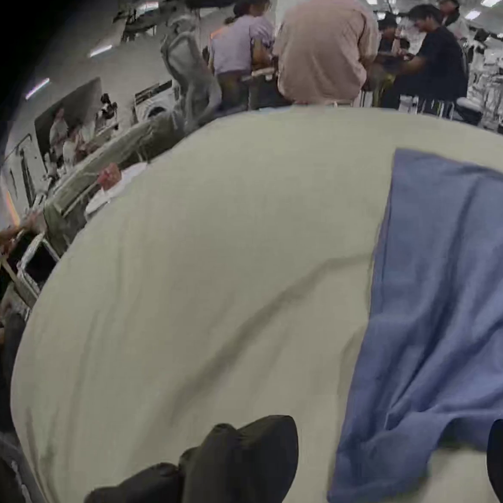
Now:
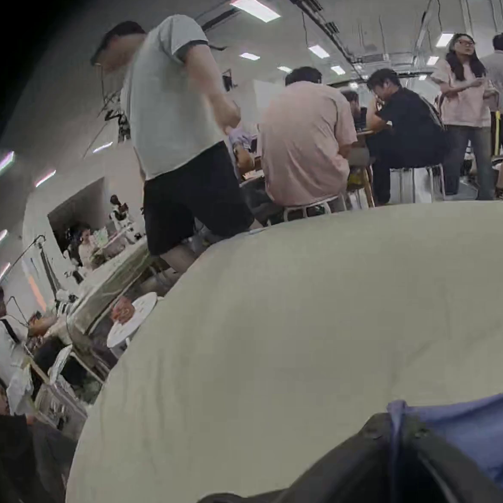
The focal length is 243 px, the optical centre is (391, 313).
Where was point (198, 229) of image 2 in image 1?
[195, 115]
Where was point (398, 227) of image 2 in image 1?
[409, 124]
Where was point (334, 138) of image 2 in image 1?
[357, 48]
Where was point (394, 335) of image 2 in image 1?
[404, 177]
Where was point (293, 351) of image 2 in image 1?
[302, 175]
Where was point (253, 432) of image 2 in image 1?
[248, 226]
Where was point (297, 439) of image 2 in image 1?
[298, 228]
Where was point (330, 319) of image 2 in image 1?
[342, 160]
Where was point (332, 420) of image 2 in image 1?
[339, 217]
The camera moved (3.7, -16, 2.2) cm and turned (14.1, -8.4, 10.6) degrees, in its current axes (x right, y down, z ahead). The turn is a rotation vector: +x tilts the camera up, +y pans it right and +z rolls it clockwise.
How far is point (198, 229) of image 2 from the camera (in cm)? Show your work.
In image 1: (195, 115)
Lens distortion: too large to triangulate
Depth by eye ~ 111.2 cm
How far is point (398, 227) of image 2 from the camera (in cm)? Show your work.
In image 1: (409, 124)
Lens distortion: too large to triangulate
Depth by eye ~ 65.1 cm
